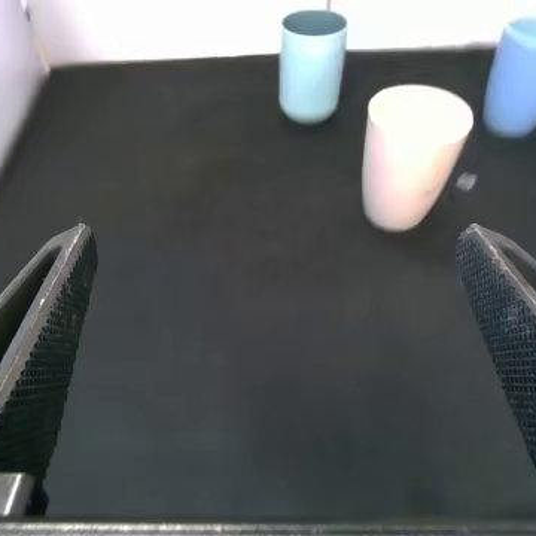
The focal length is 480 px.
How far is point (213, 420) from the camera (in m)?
0.315
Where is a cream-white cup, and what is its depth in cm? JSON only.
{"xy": [411, 154], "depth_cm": 35.6}
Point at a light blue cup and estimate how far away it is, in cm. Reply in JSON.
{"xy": [533, 75], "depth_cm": 45.2}
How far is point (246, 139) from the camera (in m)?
0.542
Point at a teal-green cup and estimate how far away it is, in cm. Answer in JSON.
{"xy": [311, 66], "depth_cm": 49.2}
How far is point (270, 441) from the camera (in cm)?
30.4
